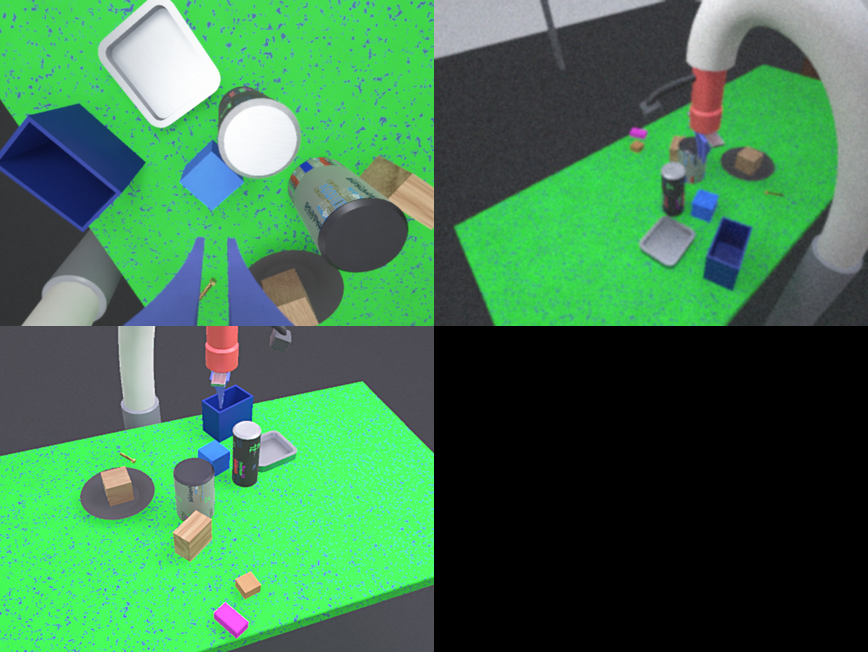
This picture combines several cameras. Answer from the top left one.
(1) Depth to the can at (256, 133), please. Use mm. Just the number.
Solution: 158
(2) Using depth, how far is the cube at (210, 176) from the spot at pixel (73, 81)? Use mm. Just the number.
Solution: 182
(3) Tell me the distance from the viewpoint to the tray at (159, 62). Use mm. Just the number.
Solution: 266
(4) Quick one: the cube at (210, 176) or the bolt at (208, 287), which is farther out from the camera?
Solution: bolt
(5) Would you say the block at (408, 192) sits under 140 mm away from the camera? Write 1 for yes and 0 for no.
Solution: 0
